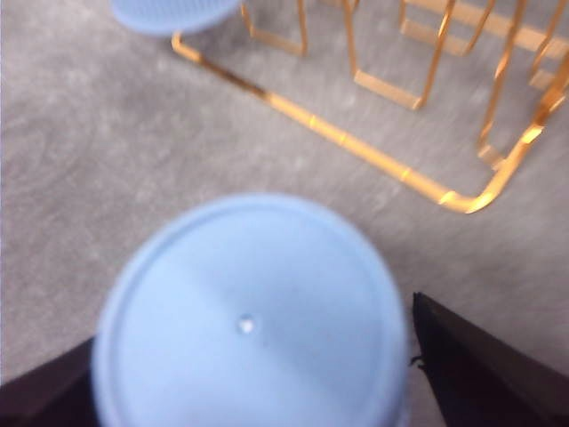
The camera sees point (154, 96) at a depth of 259 mm.
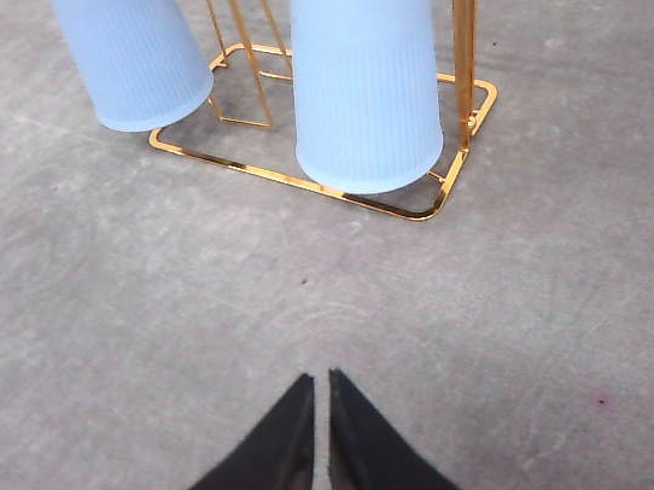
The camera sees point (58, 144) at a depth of 434 mm.
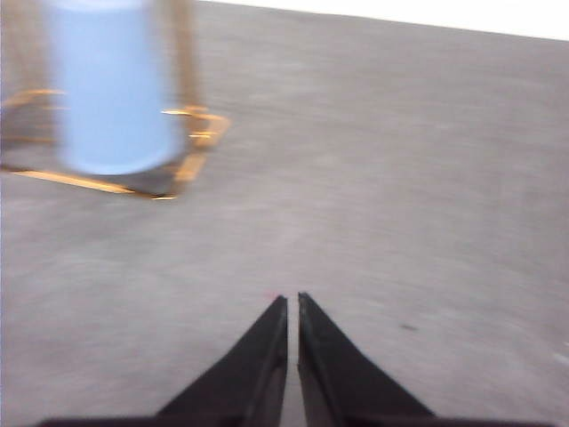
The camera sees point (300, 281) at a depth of 282 mm.
